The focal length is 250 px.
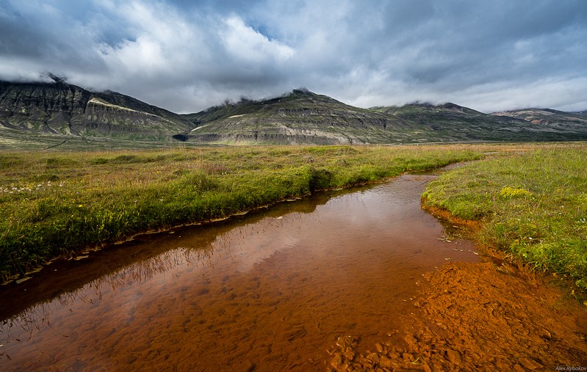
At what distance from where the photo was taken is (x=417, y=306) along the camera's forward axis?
6094 mm

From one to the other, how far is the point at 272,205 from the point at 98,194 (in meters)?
9.34

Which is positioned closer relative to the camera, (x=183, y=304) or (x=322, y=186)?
(x=183, y=304)

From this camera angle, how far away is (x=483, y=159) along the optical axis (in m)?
36.6

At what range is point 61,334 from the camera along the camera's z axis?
5766 millimetres

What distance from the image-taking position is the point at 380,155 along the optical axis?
4019cm

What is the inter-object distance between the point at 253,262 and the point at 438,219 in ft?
31.6

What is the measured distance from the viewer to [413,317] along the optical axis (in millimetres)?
5715

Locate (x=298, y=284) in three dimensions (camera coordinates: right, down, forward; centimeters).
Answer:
(15, 292, 740)

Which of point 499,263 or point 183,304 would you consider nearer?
point 183,304

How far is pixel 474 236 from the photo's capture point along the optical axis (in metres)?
9.80

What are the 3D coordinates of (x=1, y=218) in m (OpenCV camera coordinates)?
(-10.57, 1.17, 9.05)

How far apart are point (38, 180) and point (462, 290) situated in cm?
2649

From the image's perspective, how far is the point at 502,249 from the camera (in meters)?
8.43

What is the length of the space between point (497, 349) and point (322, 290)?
380cm

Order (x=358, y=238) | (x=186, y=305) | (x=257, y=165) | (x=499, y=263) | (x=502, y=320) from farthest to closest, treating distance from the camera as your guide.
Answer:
1. (x=257, y=165)
2. (x=358, y=238)
3. (x=499, y=263)
4. (x=186, y=305)
5. (x=502, y=320)

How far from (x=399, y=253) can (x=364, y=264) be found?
1622 millimetres

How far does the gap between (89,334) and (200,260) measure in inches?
149

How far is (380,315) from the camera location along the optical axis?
5863mm

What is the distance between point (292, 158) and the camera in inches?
1411

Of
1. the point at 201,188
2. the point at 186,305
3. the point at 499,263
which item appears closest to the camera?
the point at 186,305

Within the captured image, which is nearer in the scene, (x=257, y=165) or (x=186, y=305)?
(x=186, y=305)

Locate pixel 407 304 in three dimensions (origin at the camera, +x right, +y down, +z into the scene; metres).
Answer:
(2.83, 2.94, 6.21)
